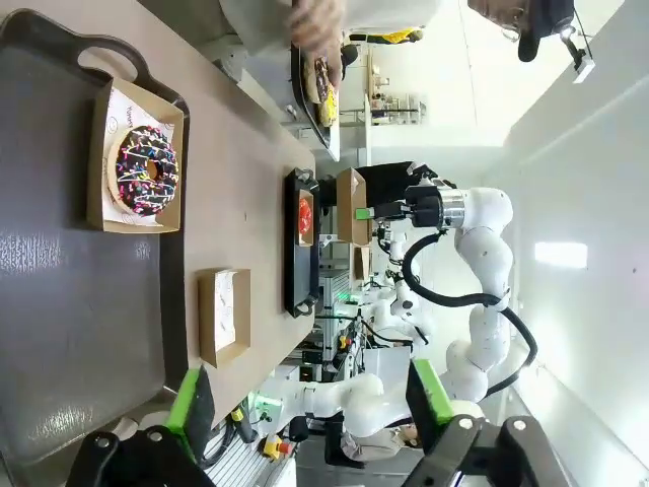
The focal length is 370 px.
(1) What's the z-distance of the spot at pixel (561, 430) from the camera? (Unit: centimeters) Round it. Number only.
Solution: 245
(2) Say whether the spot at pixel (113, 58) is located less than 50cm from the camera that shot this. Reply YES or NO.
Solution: YES
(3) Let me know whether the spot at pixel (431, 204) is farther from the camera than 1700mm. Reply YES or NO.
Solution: NO
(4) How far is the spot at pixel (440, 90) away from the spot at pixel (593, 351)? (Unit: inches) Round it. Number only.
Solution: 141
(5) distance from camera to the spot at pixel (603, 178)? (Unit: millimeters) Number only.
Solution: 2084
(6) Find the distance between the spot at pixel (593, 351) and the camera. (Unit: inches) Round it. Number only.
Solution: 85
